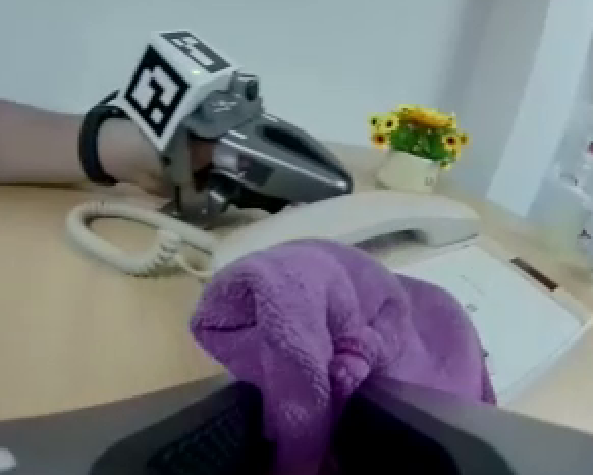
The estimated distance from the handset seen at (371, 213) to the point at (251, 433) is 5.7 in.
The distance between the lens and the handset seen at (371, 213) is 7.5 in.
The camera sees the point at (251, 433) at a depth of 3.2 in.
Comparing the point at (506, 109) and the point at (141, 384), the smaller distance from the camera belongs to the point at (141, 384).
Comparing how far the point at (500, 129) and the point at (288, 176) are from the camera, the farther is the point at (500, 129).
